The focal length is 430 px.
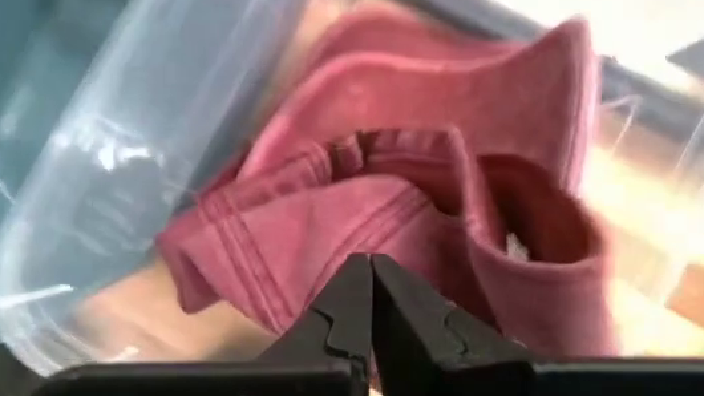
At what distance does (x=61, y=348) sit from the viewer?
0.449ft

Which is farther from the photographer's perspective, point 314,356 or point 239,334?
point 239,334

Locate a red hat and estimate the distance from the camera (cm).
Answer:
(433,209), 18.7 cm

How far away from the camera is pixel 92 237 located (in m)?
0.160

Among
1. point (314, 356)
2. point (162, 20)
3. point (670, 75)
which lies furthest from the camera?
point (670, 75)

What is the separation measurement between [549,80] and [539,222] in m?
0.087

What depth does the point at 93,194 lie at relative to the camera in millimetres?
154

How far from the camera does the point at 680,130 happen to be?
0.906 feet

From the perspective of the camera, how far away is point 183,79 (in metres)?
0.171

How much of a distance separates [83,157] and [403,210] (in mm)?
122

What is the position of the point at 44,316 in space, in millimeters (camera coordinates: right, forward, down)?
(-104, 139, 40)

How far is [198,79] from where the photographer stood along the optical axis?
7.05 inches

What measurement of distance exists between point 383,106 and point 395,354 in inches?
7.77

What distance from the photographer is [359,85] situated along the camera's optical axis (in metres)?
0.250

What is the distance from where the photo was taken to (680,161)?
275mm

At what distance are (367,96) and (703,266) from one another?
9.13 inches

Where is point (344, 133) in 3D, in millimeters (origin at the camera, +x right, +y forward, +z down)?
(-4, 245, -37)

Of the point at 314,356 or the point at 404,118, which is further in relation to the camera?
the point at 404,118
